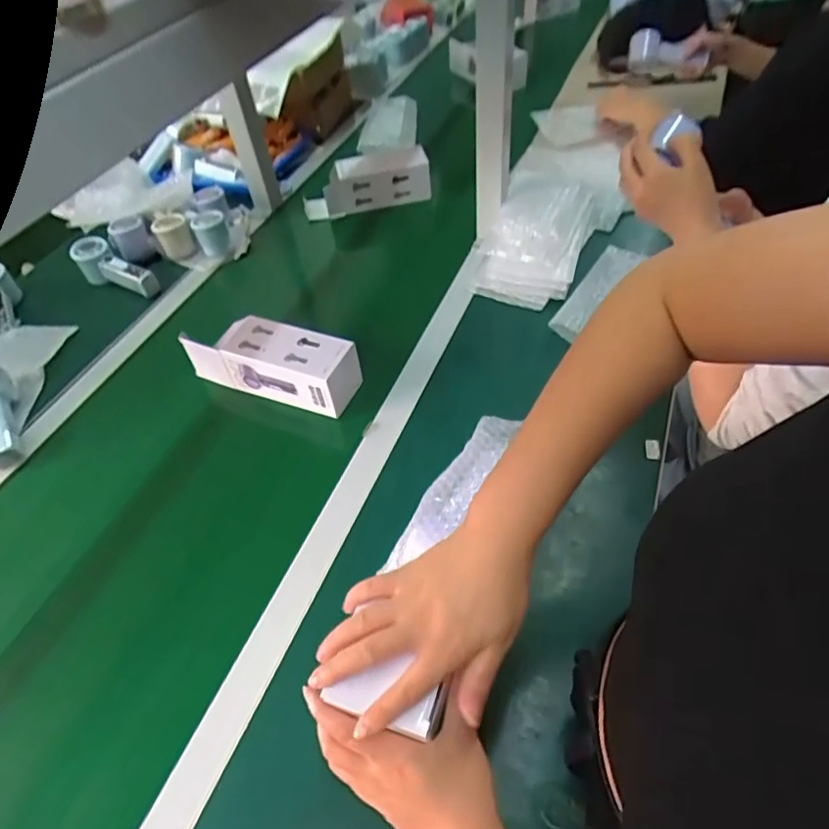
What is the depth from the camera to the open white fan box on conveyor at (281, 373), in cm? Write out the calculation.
Edge pixels: (179, 335), (360, 387)
Real span across the view ≈ 24.8 cm
Apparent span = √((360 − 179)² + (387 − 335)²) = 188 px
Focal length ≈ 560 px
Distance = focal length × real span ÷ apparent span = 560 × 24.8 ÷ 188 = 73.9 cm
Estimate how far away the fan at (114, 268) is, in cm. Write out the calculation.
Edge pixels: (73, 242), (153, 297)
Real span across the view ≈ 16.4 cm
Apparent span = √((153 − 73)² + (297 − 242)²) = 97 px
Distance = focal length × real span ÷ apparent span = 560 × 16.4 ÷ 97 = 94.7 cm
